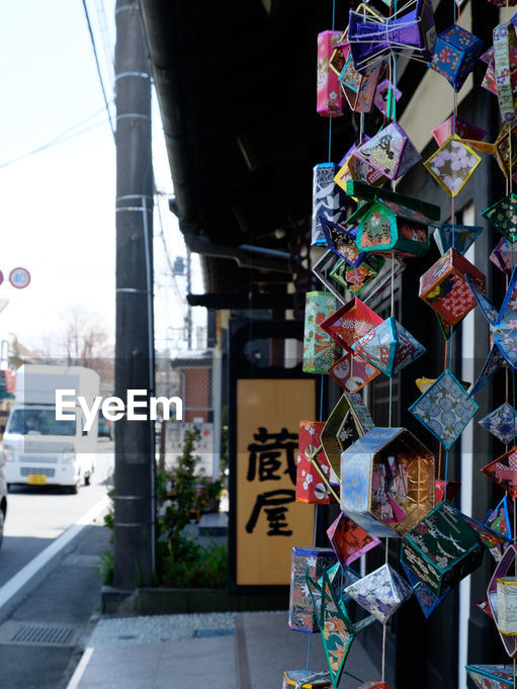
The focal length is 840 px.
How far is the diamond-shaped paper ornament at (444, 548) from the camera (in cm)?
125.4
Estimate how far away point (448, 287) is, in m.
1.389
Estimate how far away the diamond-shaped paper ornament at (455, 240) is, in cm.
151.5
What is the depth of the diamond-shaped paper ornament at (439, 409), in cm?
138.3
